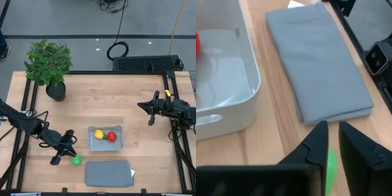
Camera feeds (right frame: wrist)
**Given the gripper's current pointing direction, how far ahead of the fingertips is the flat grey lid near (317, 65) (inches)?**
7.7 inches forward.

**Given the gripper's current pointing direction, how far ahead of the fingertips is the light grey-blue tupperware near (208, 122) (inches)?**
2.0 inches forward.

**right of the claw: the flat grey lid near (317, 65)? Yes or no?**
No

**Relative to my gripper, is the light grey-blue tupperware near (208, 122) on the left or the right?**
The light grey-blue tupperware near (208, 122)? left.

